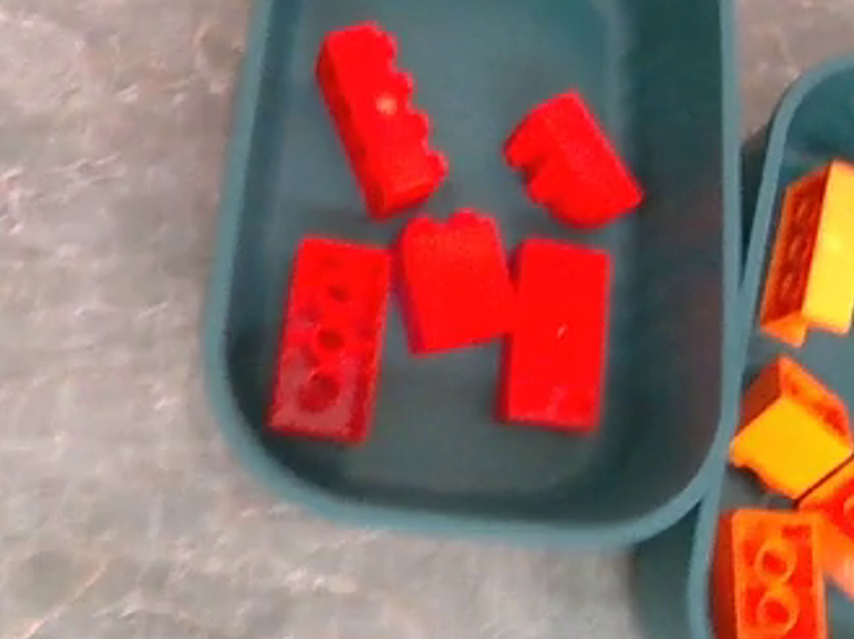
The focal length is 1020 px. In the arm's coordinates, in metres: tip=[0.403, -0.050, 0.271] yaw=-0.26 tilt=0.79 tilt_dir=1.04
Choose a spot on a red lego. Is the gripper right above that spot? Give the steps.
Red lego: at (367, 87)
Going straight down, the gripper lands at: (195, 541)
Gap right in the image ≈ 0.051 m
Gap up in the image ≈ 0.150 m
Image right, in the arm's axes = (cos(yaw), sin(yaw)) = (cos(-0.26), sin(-0.26)) = (0.966, -0.257)
Image up, in the arm's axes = (-sin(yaw), cos(yaw)) = (0.257, 0.966)
Move = gap right × image right + gap up × image up = 0.051 × (0.966, -0.257) + 0.150 × (0.257, 0.966) = (0.088, 0.132) m
Goal = tip + move = (0.403, -0.050) + (0.088, 0.132) = (0.491, 0.082) m
Length of the move = √(0.088² + 0.132²) = 0.159 m
Lined up (within 0.02 m)? 0.159 ≥ 0.02, so no
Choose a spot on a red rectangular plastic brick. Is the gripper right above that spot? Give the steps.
Red rectangular plastic brick: at (343, 281)
Going straight down, the gripper lands at: (195, 541)
Gap right in the image ≈ 0.044 m
Gap up in the image ≈ 0.083 m
Image right, in the arm's axes = (cos(yaw), sin(yaw)) = (cos(-0.26), sin(-0.26)) = (0.966, -0.257)
Image up, in the arm's axes = (-sin(yaw), cos(yaw)) = (0.257, 0.966)
Move = gap right × image right + gap up × image up = 0.044 × (0.966, -0.257) + 0.083 × (0.257, 0.966) = (0.064, 0.069) m
Goal = tip + move = (0.403, -0.050) + (0.064, 0.069) = (0.467, 0.019) m
Length of the move = √(0.064² + 0.069²) = 0.094 m
Lined up (within 0.02 m)? 0.094 ≥ 0.02, so no
